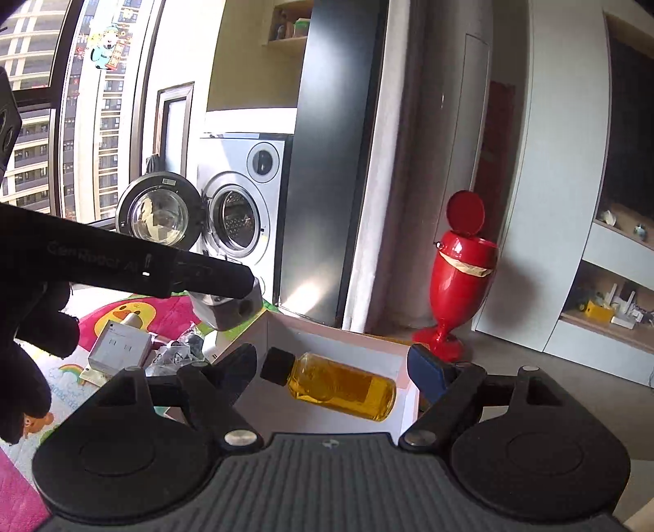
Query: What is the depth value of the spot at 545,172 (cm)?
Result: I'd estimate 110.9 cm.
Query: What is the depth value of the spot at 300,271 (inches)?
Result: The spot at 300,271 sits about 54.3 in away.
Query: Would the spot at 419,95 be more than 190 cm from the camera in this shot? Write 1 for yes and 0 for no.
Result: 0
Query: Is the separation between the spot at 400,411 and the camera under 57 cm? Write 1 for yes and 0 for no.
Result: 1
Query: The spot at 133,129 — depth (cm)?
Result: It's 169.2 cm away.
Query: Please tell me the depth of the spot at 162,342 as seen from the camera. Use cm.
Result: About 34.9 cm from the camera.
